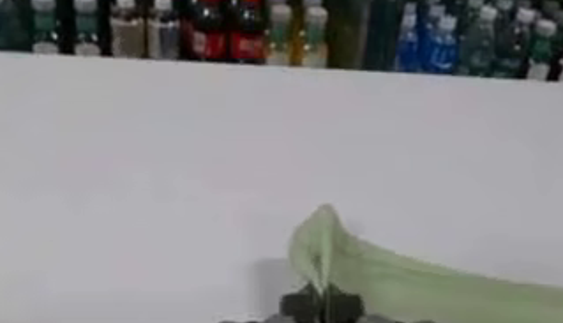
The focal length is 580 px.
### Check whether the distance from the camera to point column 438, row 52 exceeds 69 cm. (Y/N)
Y

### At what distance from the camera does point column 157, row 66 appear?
37.9 cm

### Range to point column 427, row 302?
26.2 cm

